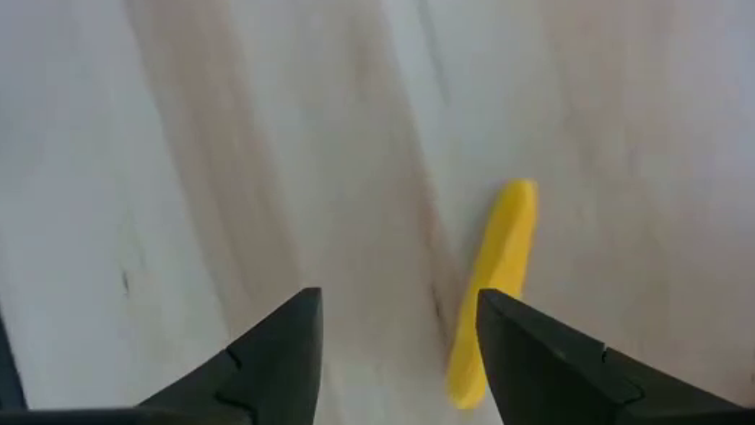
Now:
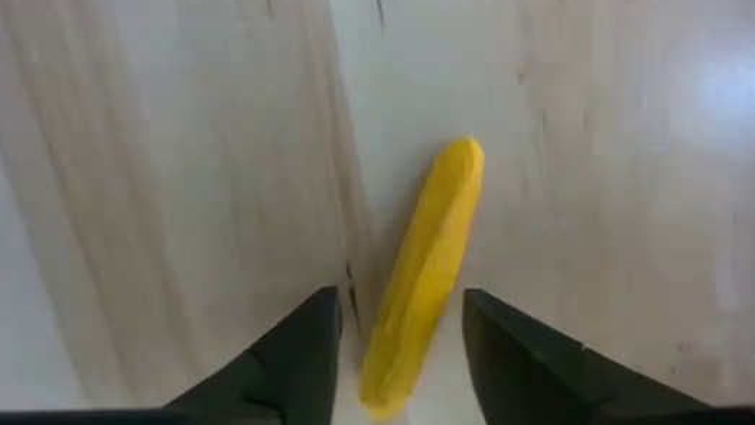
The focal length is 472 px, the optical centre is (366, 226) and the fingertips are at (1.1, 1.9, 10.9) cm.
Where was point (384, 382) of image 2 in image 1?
[464, 376]
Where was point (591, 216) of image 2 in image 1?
[646, 235]
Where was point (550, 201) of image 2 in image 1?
[605, 225]
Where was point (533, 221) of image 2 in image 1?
[592, 244]
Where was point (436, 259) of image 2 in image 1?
[500, 276]
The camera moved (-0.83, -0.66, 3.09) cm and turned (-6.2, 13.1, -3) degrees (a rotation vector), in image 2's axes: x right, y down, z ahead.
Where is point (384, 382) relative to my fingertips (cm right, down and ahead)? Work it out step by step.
In image 1: (464, 376)
Lens distortion: small
With the camera's turn undone = (464, 376) rotated by (6.2, -13.1, 3) degrees = (347, 321)
Shift in y = 321 - 382 = -61 px
Pixels from centre = 321 - 226 = 95 px
Depth = (focal length * move down - pixels from centre * move ahead) / shift = (472 * (-0.66) - 95 * 3.09) / (-61) = (-311.52 - 293.55) / (-61) = -605.07 / (-61) = 9.9 cm
Right of the camera = (x - centre x) * depth / focal length = (384 - 366) * 9.9 / 472 = 0.4 cm
Down from the camera = (y - centre y) * depth / focal length = (382 - 226) * 9.9 / 472 = 3.3 cm
Offset = (right, down, depth) - fingertips = (0.4, 3.3, 9.9) - (1.1, 1.9, 10.9) = (-0.7, 1.4, -1.0) cm
Between the fingers? maybe
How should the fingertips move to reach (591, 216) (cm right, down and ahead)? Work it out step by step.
In image 1: (646, 235)
Lens distortion: small
With the camera's turn undone = (646, 235) rotated by (6.2, -13.1, 3) degrees = (516, 196)
Shift in x = 516 - 591 = -75 px
Pixels from centre = 516 - 366 = 150 px
Depth = (focal length * move right - pixels from centre * move ahead) / shift = (472 * (-0.83) - 150 * 3.09) / (-75) = (-391.76 - 463.5) / (-75) = -855.26 / (-75) = 11.4 cm
Right of the camera = (x - centre x) * depth / focal length = (591 - 366) * 11.4 / 472 = 5.4 cm
Down from the camera = (y - centre y) * depth / focal length = (216 - 226) * 11.4 / 472 = -0.2 cm
Offset = (right, down, depth) - fingertips = (5.4, -0.2, 11.4) - (1.1, 1.9, 10.9) = (4.3, -2.1, 0.5) cm
Between the fingers? no
